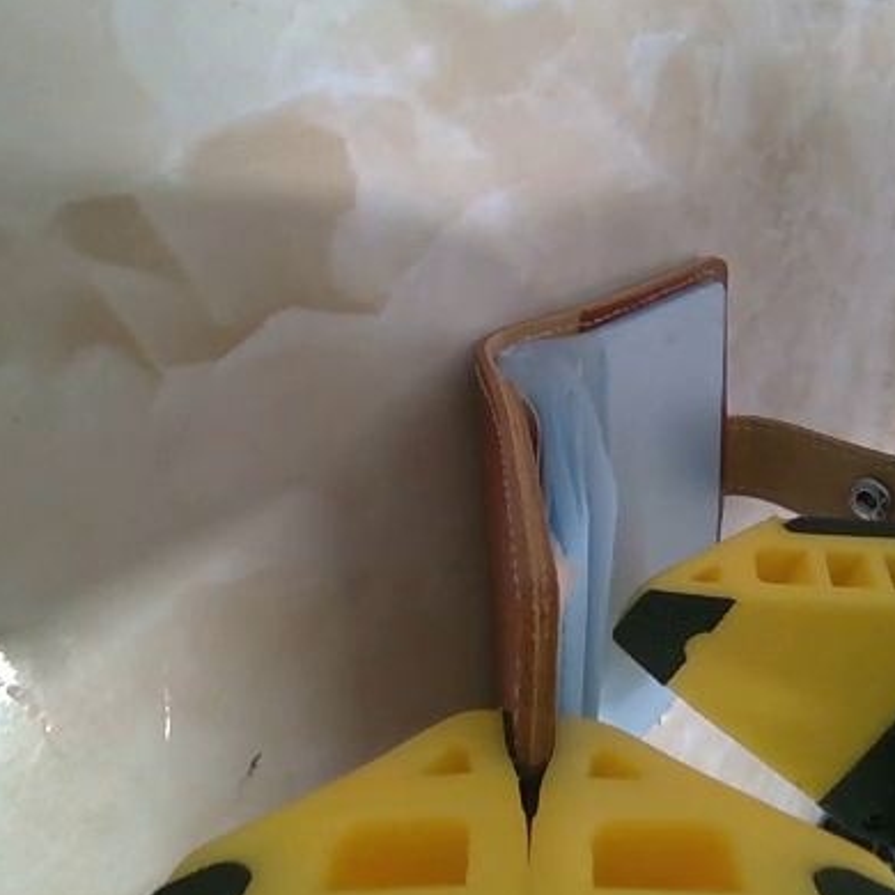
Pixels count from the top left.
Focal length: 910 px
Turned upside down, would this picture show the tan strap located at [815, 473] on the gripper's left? yes
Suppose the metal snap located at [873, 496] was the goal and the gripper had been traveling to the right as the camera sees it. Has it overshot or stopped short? stopped short
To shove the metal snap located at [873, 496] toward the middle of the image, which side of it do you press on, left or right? right
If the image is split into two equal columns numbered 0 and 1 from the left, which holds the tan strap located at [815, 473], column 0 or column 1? column 1
